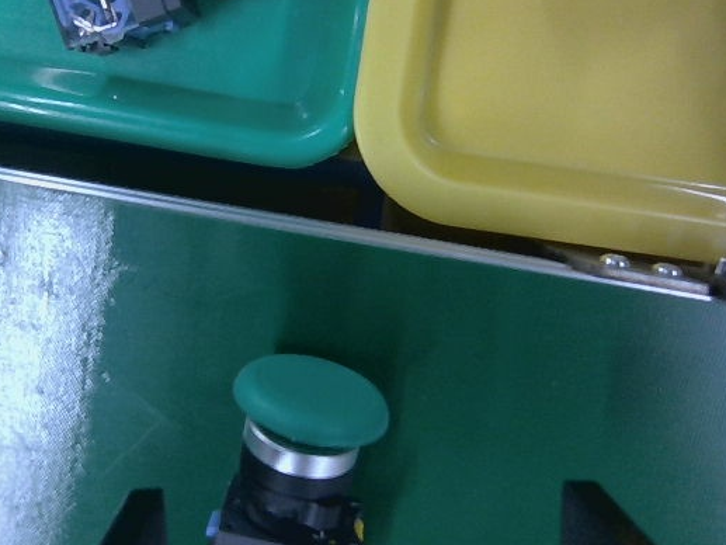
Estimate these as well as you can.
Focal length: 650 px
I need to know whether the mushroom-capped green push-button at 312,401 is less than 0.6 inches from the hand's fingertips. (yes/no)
No.
